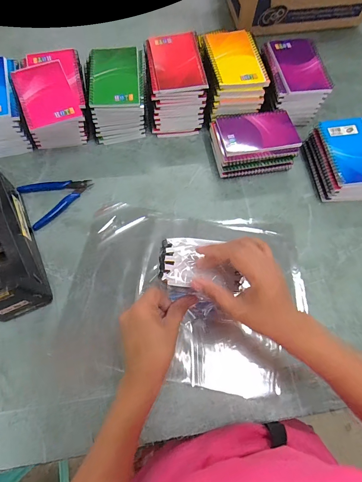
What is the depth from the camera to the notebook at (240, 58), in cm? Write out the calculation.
Opposite edges: (203, 35), (268, 85)
Real span across the view ≈ 14.6 cm
Apparent span = √((268 - 203)² + (85 - 35)²) = 82 px
Focal length ≈ 290 px
Distance = focal length × real span / apparent span = 290 × 14.6 / 82 = 51.6 cm
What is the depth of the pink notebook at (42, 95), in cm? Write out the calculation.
Opposite edges: (35, 65), (55, 124)
Real span across the view ≈ 10.2 cm
Apparent span = √((55 - 35)² + (124 - 65)²) = 62 px
Distance = focal length × real span / apparent span = 290 × 10.2 / 62 = 47.7 cm
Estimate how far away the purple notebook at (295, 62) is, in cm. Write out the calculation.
Opposite edges: (266, 44), (331, 89)
Real span across the view ≈ 14.2 cm
Apparent span = √((331 - 266)² + (89 - 44)²) = 79 px
Distance = focal length × real span / apparent span = 290 × 14.2 / 79 = 52.1 cm
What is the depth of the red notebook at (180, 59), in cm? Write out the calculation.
Opposite edges: (171, 34), (180, 91)
Real span across the view ≈ 10.1 cm
Apparent span = √((180 - 171)² + (91 - 34)²) = 58 px
Distance = focal length × real span / apparent span = 290 × 10.1 / 58 = 50.5 cm
